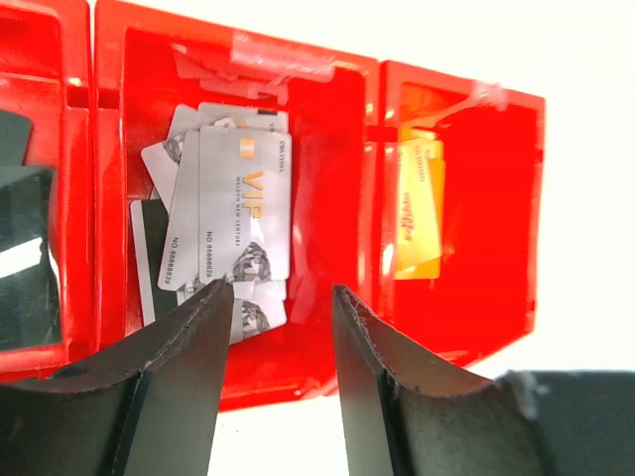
Input: Estimate the camera's range to the surface at <314, 80>.
1: 7.4 inches
2: 21.8 inches
3: 12.7 inches
4: 4.3 inches
Output: 1
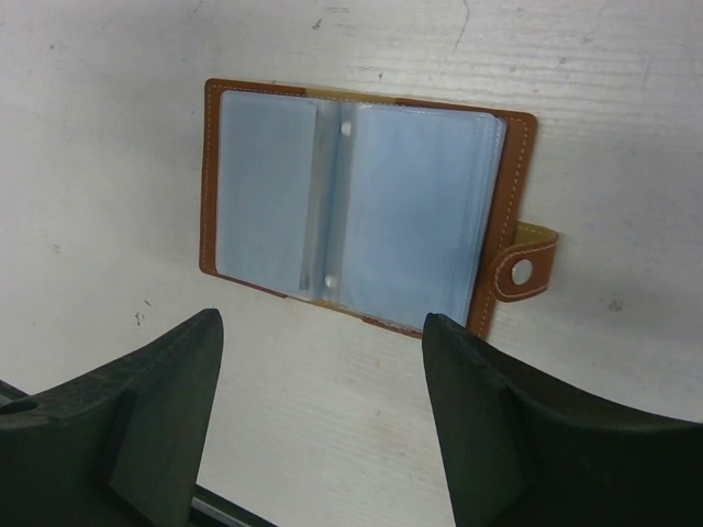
Input: Estimate the camera's range to the surface at <572, 77>.
1: 7.1 inches
2: 13.4 inches
3: 3.8 inches
Output: 1
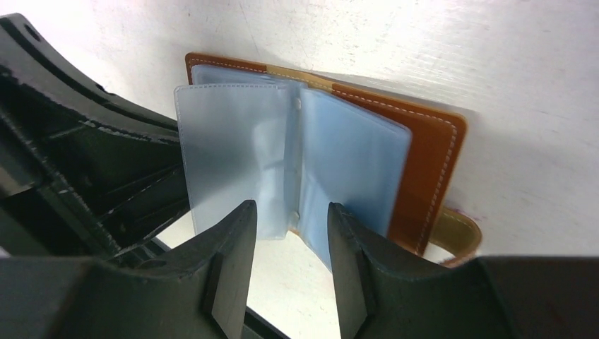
Input: Estimate the camera's range to the surface at <240, 86>.
1: 5.6 inches
2: 10.7 inches
3: 20.3 inches
4: 3.0 inches
Output: 1
